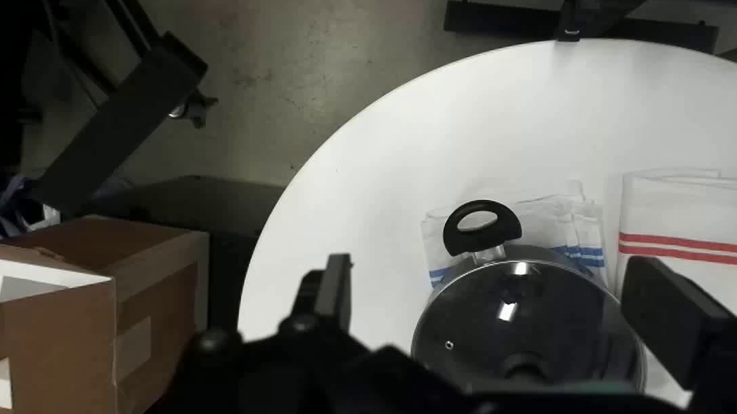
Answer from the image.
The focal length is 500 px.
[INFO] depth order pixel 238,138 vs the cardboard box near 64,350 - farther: pixel 238,138
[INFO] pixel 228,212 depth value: 1.180 metres
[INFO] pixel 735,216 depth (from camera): 0.551 metres
